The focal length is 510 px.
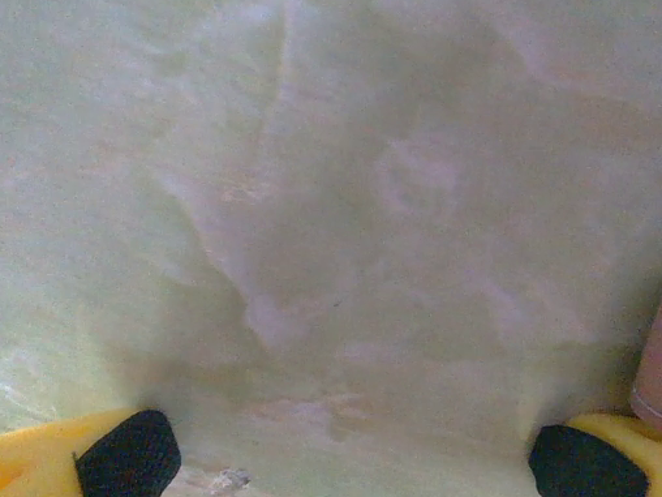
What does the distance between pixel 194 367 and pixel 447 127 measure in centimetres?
5.3

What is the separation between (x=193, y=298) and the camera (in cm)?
7.8

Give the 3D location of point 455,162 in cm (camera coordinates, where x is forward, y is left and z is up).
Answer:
(6.7, -1.6, 1.1)

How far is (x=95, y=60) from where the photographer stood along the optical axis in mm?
67

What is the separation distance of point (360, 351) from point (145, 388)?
0.117 feet

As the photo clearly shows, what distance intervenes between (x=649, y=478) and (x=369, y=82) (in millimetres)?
64

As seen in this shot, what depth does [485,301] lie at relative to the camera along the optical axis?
73mm

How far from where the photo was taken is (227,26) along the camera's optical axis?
64 mm

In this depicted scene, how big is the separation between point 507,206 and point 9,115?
0.225ft

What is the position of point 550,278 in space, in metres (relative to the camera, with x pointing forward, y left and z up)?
(0.071, -0.031, -0.004)

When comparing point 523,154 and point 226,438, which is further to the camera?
point 226,438

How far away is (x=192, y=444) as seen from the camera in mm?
87

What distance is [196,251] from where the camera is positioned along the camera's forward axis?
75mm

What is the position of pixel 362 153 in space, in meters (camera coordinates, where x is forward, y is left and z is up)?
(0.068, -0.004, 0.013)

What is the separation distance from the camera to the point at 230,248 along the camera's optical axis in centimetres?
7.4

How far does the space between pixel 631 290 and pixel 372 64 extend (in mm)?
48

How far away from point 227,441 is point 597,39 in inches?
3.15

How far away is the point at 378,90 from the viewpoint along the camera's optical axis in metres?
0.065

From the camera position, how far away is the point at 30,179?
2.91 inches
